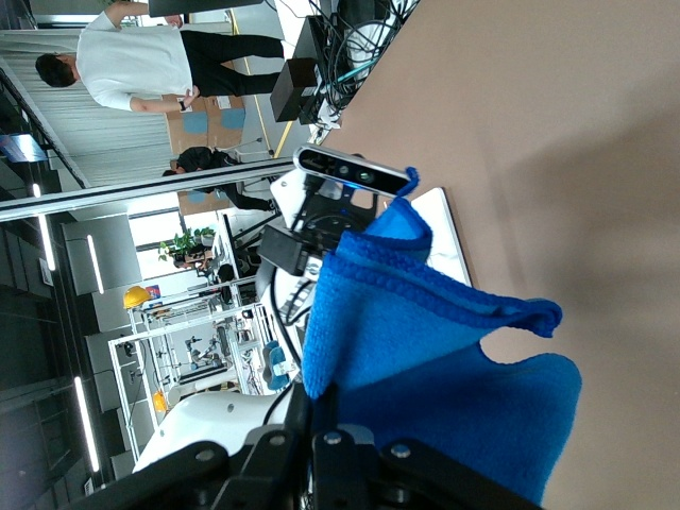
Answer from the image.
1. If I'm looking through this camera, how far away is the towel @ [425, 340]? Use inches.
About 6.0 inches from the camera.
2. So how far away from us is the surface at [129, 196] in this picture? Use inches.
Roughly 45.9 inches from the viewpoint.
3. Which one is more in the foreground, the surface at [585, 377] or the surface at [363, 123]?
The surface at [585, 377] sits closer.
4. Find the depth of the surface at [614, 317]. Use inches.
Looks like 20.2 inches.
5. How far is the surface at [173, 415] from where the picture was taken? Use inches.
Somewhere near 12.7 inches.
6. Find the depth of the surface at [461, 211]. Use inches.
Maybe 29.4 inches.
7. I want to know how far the surface at [307, 172] is from the camera. Use inches.
Roughly 13.8 inches.
8. how far apart the surface at [129, 196] and the towel @ [425, 340]
Use inches.
approx 47.8 inches
